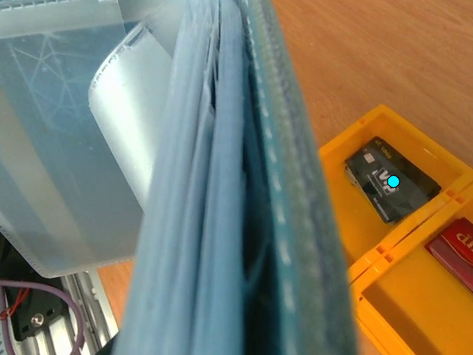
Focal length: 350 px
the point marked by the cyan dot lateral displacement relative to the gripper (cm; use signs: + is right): 19
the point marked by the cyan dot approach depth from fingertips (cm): 26
